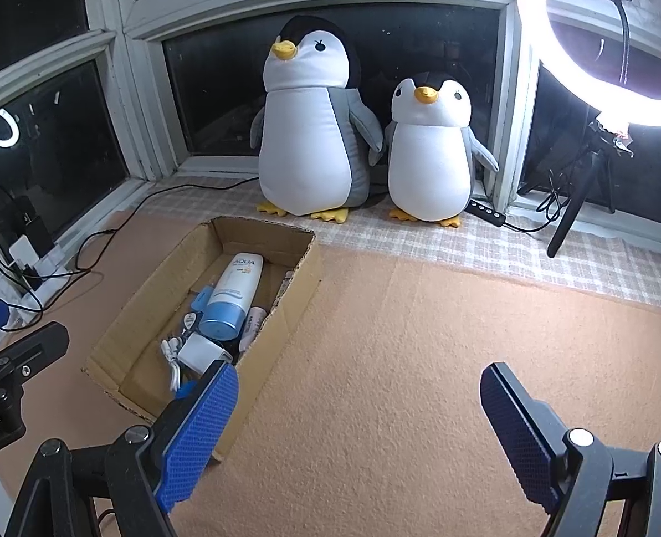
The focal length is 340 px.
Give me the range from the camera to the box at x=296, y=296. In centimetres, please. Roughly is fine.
35 centimetres or so.

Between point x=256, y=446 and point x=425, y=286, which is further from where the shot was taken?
It would be point x=425, y=286.

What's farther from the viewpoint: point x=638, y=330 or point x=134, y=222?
Point x=134, y=222 is farther.

